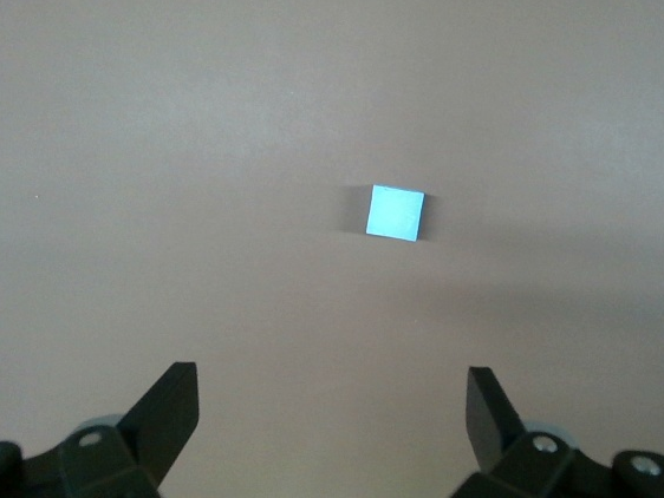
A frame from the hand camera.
The blue block located at column 396, row 211 is located 0.39 meters from the end effector's fingertips.
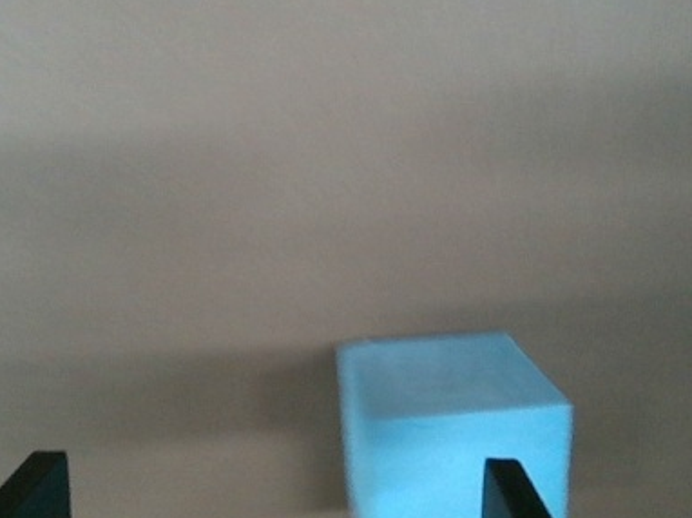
The blue block located at column 451, row 457 is located 0.05 meters from the end effector's fingertips.
